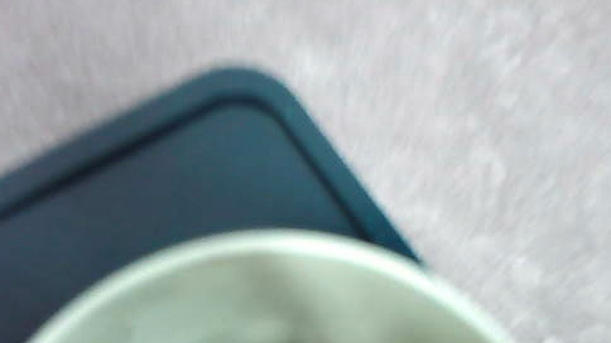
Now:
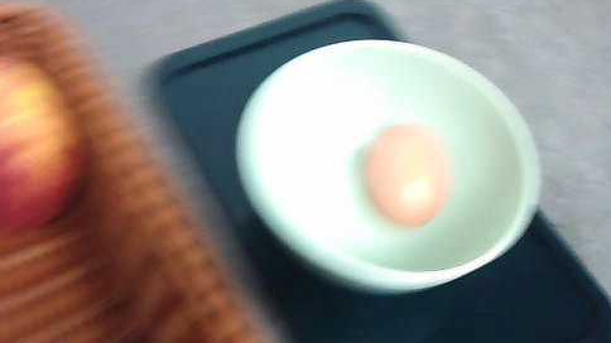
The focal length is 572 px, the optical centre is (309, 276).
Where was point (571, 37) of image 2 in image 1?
[609, 80]
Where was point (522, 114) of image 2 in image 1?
[538, 250]
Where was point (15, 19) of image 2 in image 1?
out of view
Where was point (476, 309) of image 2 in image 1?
out of view
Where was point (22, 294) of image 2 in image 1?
out of view
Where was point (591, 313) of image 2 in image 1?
out of view
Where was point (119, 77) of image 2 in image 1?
out of view
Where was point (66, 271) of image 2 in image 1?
out of view
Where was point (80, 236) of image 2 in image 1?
out of view
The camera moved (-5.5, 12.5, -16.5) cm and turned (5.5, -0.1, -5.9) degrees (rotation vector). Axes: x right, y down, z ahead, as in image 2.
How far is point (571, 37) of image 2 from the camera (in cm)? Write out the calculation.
Same point in image 1: (609, 80)
Lens distortion: small
Corrected for the turn = (609, 80) rotated by (-5.5, 0.1, 5.9) degrees = (618, 170)
Disparity in y = 170 − 37 = 133 px
Pixels from centre = 170 − 276 = -106 px
Depth = (focal length × move down − pixels from centre × move ahead) ÷ disparity = (572 × 12.5 − (-106) × (-16.5)) ÷ 133 = (7150 − 1749) ÷ 133 = 5401 ÷ 133 = 40.6 cm
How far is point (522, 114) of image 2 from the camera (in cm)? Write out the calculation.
Same point in image 1: (538, 250)
Lens distortion: small
Corrected for the turn = (538, 250) rotated by (-5.5, 0.1, 5.9) degrees = (538, 329)
Disparity in y = 329 − 114 = 215 px
Pixels from centre = 329 − 276 = 53 px
Depth = (focal length × move down − pixels from centre × move ahead) ÷ disparity = (572 × 12.5 − 53 × (-16.5)) ÷ 215 = (7150 − (-874.5)) ÷ 215 = 8024.5 ÷ 215 = 37.3 cm
